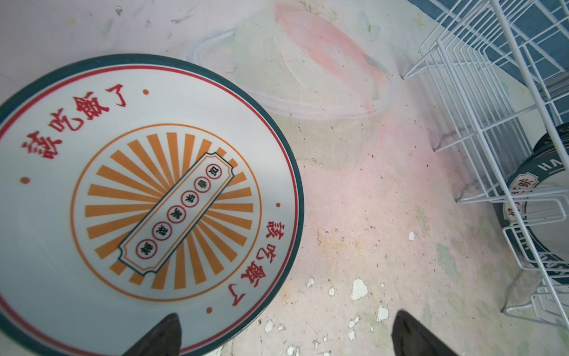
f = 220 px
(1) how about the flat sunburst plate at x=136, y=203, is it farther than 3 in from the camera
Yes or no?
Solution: yes
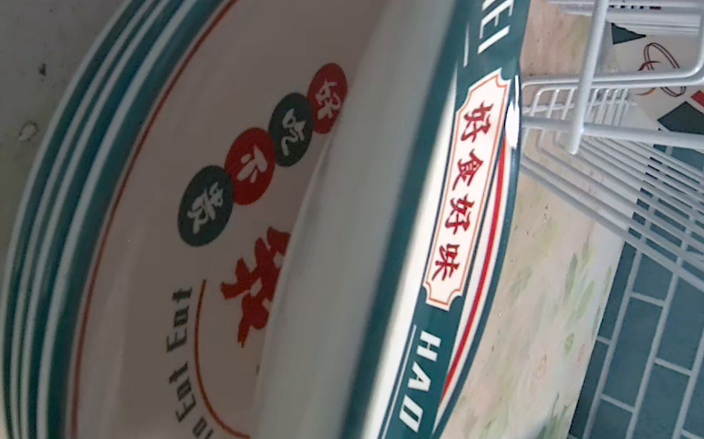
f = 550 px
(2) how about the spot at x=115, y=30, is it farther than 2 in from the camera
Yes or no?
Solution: yes
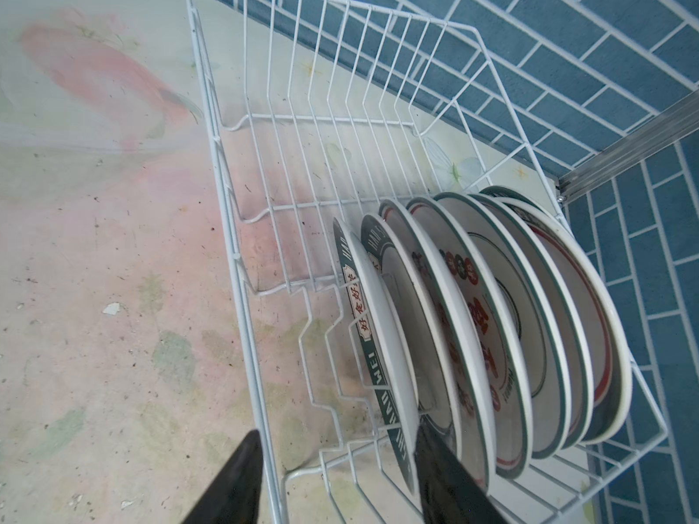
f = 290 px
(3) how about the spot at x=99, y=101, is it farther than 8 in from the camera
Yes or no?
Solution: yes
